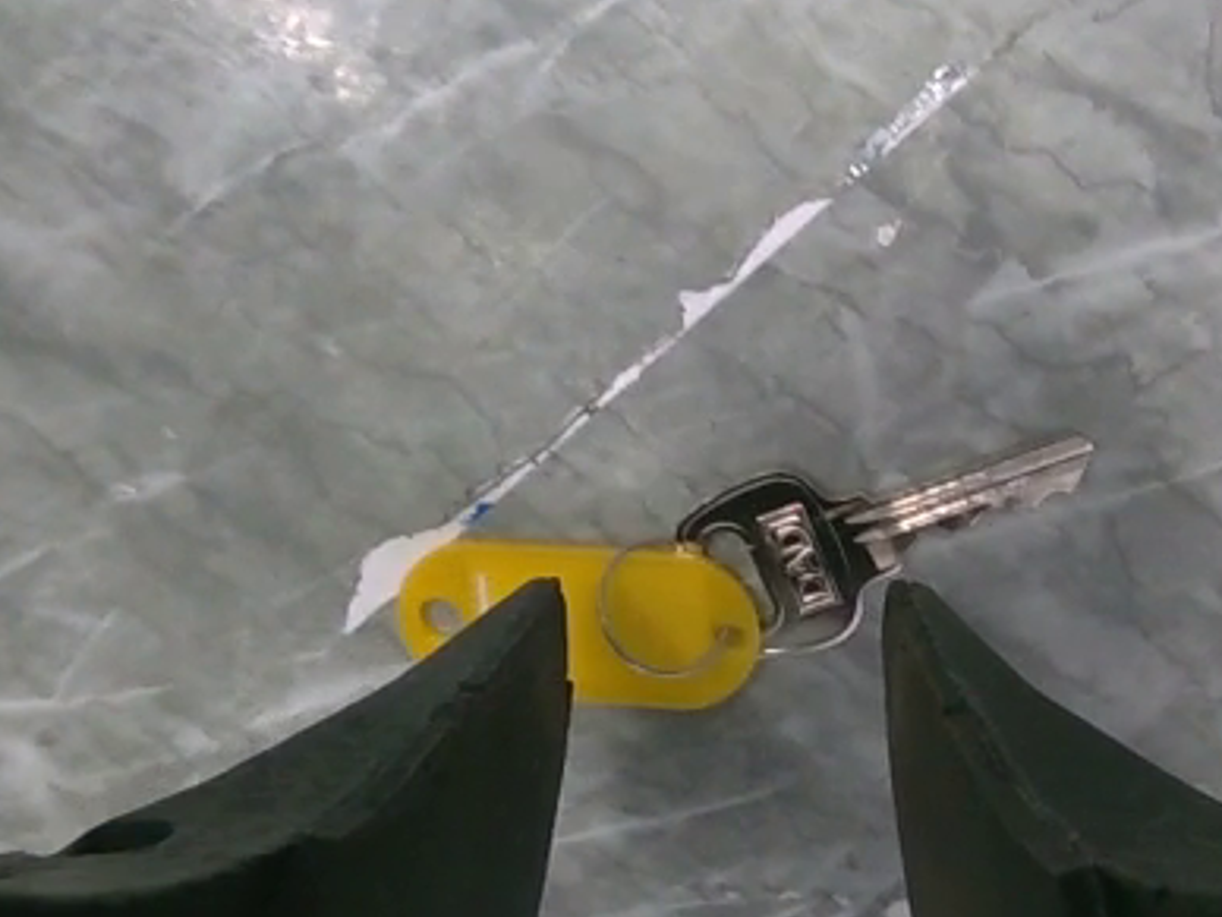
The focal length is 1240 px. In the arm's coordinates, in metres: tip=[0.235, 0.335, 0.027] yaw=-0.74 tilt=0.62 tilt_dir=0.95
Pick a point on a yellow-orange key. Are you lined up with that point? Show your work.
Yellow-orange key: at (659, 622)
Going straight down, the gripper lands at: (730, 579)
Offset right in the picture ≈ -0.009 m
Offset up in the picture ≈ -0.006 m
Picture right, in the arm's axes = (cos(yaw), sin(yaw)) = (cos(-0.74), sin(-0.74)) = (0.738, -0.674)
Picture up, in the arm's axes = (-sin(yaw), cos(yaw)) = (0.674, 0.738)
Move = offset right × picture right + offset up × picture up = -0.009 × (0.738, -0.674) + (-0.006) × (0.674, 0.738) = (-0.011, 0.002) m
Target = tip + move = (0.235, 0.335) + (-0.011, 0.002) = (0.224, 0.337) m
Distance to move = √((-0.011)² + 0.002²) = 0.011 m
Lined up (within 0.02 m)? 0.011 < 0.02, so yes
